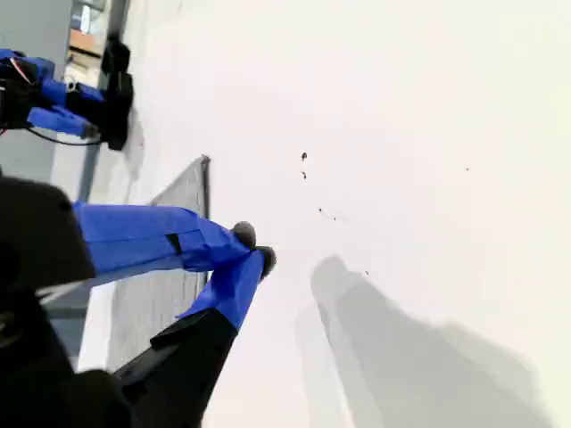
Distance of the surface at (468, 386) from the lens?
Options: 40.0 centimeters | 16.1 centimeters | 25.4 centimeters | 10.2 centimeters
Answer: 10.2 centimeters
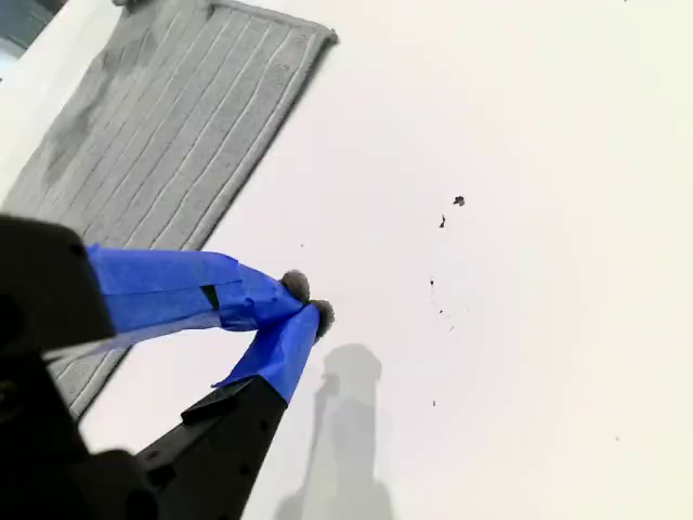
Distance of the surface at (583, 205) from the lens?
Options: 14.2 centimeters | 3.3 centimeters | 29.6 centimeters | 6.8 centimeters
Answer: 14.2 centimeters
